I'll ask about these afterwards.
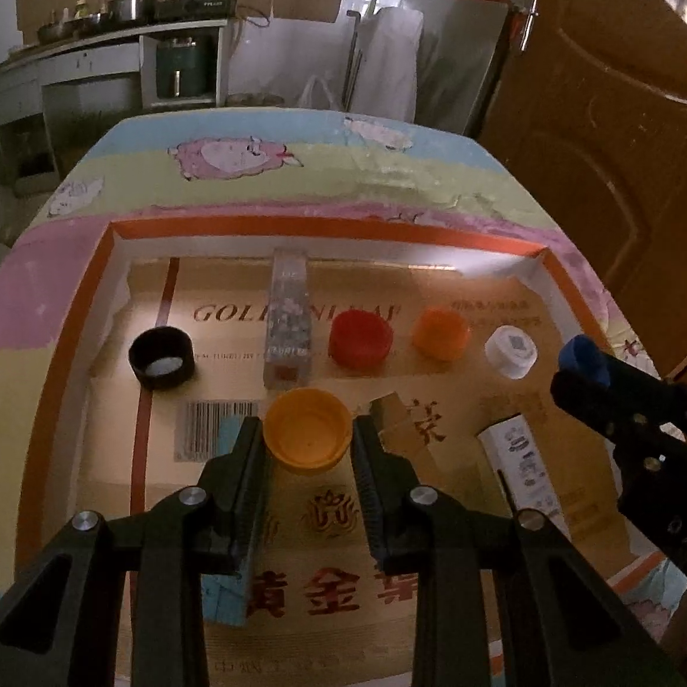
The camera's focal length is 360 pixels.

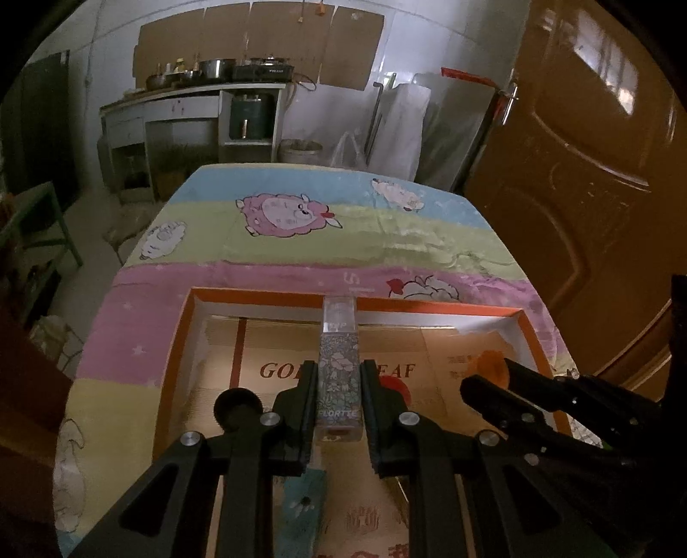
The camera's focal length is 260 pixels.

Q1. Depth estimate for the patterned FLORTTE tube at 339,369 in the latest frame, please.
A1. 11.4 cm

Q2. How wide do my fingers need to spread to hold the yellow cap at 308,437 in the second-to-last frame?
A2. 2.9 cm

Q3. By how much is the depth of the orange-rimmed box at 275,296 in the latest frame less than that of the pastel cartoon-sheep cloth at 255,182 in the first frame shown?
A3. 10.2 cm

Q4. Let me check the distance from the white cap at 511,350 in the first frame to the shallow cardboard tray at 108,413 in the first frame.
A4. 20.2 cm

